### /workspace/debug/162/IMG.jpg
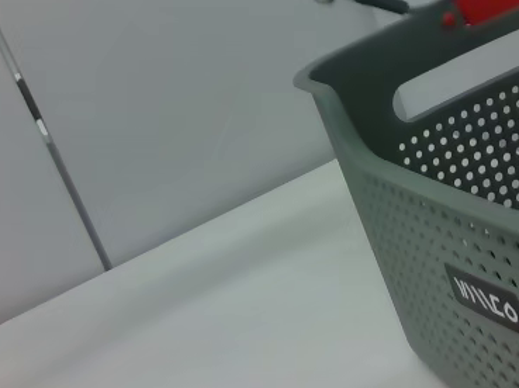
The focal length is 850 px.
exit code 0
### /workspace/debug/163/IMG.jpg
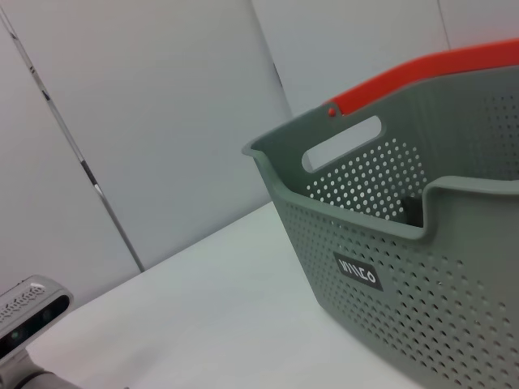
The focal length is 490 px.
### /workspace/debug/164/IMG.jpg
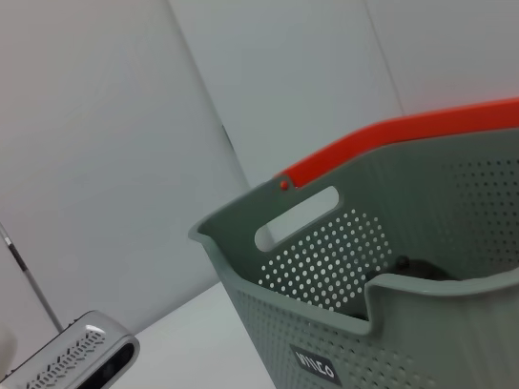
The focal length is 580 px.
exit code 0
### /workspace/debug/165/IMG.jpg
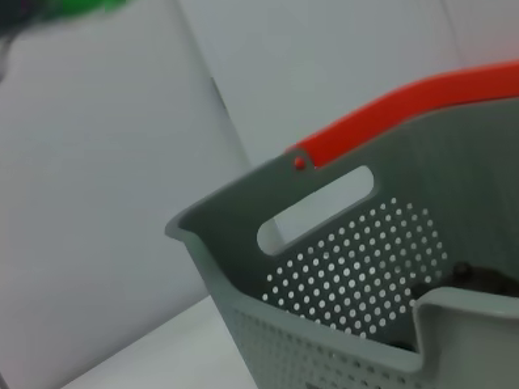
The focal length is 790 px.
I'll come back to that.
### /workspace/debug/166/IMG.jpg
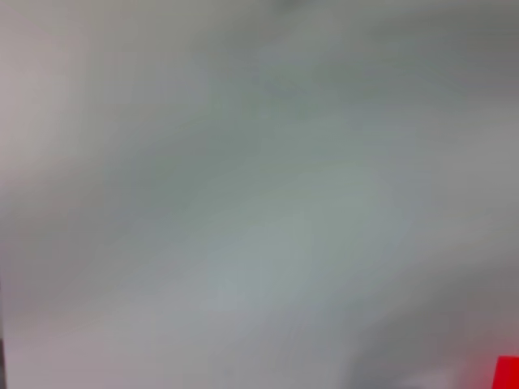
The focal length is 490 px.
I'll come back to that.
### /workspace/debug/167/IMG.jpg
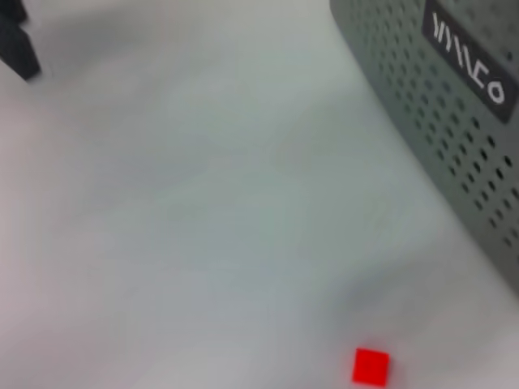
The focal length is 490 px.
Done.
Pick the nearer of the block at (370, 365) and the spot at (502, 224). the spot at (502, 224)
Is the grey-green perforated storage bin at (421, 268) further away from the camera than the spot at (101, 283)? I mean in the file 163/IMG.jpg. no
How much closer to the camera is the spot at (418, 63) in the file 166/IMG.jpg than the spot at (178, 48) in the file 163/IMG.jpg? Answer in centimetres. 58.6 cm
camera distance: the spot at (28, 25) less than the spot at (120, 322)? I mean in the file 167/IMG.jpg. no
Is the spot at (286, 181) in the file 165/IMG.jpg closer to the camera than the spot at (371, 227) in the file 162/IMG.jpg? no
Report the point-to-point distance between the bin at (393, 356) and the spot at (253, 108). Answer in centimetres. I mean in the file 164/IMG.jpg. 58.2 cm
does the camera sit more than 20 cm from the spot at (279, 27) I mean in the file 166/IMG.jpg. yes
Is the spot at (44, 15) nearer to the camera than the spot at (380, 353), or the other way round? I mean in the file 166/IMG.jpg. the spot at (380, 353)
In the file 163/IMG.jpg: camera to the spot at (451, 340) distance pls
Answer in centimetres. 31.0 cm
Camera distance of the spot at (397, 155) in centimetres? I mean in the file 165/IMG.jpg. 61.9 cm
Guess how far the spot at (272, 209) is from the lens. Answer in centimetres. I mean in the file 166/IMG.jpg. 23.6 cm
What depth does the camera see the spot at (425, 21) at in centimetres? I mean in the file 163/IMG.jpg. 55.8 cm
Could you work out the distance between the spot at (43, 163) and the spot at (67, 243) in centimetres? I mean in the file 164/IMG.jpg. 12.4 cm
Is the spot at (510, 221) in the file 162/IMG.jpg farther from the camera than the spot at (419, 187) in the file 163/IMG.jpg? no
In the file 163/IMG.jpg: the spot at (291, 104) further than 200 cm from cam no
